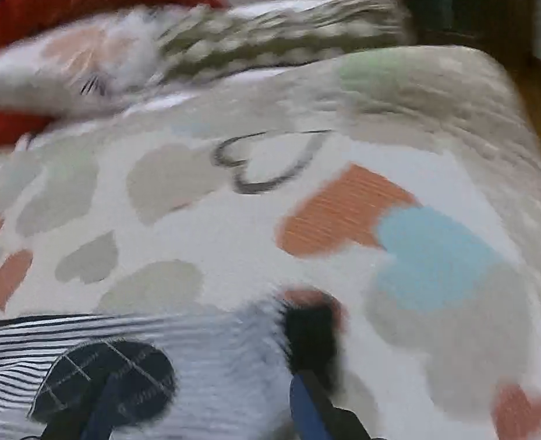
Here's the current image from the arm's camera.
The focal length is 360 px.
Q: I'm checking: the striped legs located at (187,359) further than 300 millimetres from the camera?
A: Nope.
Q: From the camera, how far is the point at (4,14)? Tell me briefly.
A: Roughly 483 millimetres.
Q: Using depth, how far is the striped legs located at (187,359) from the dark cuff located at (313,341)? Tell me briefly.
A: Close to 81 millimetres.
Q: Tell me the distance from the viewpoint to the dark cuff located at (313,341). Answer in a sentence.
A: The depth is 207 millimetres.
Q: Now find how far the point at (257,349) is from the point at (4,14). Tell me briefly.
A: ~763 millimetres
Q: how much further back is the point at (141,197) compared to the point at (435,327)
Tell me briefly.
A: 148 millimetres.
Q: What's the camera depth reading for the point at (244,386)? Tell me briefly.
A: Around 193 millimetres.
